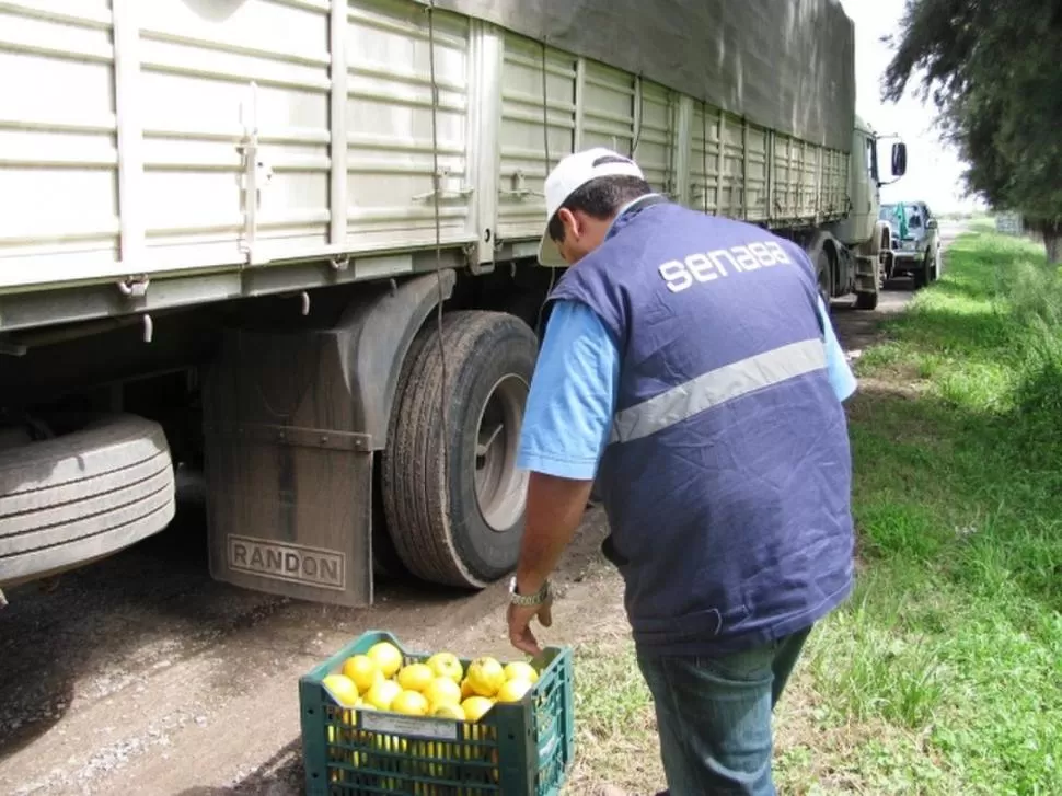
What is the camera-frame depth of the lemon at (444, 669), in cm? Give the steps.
Edge pixels: (426, 660), (464, 673)
Physical span across the line of sight ≈ 11.1 cm
Span in pixels = √((464 − 426)² + (673 − 660)²) = 40 px
Focal length ≈ 1150 px
Distance = focal length × physical span ÷ span in pixels = 1150 × 11.1 ÷ 40 = 319.1 cm
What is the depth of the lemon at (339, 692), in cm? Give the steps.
Edge pixels: (326, 676), (355, 705)
Physical span across the line of sight ≈ 10.8 cm
Span in pixels = √((355 − 326)² + (705 − 676)²) = 41 px
Distance = focal length × physical span ÷ span in pixels = 1150 × 10.8 ÷ 41 = 302.9 cm
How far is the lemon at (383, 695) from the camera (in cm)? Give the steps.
Edge pixels: (392, 680), (375, 709)
Physical span across the line of sight ≈ 8.8 cm
Span in pixels = √((392 − 375)² + (709 − 680)²) = 34 px
Distance = focal length × physical span ÷ span in pixels = 1150 × 8.8 ÷ 34 = 297.6 cm
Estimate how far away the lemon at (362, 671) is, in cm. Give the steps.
Edge pixels: (349, 657), (372, 685)
Physical span across the line of sight ≈ 9.8 cm
Span in pixels = √((372 − 349)² + (685 − 657)²) = 36 px
Distance = focal length × physical span ÷ span in pixels = 1150 × 9.8 ÷ 36 = 313.1 cm
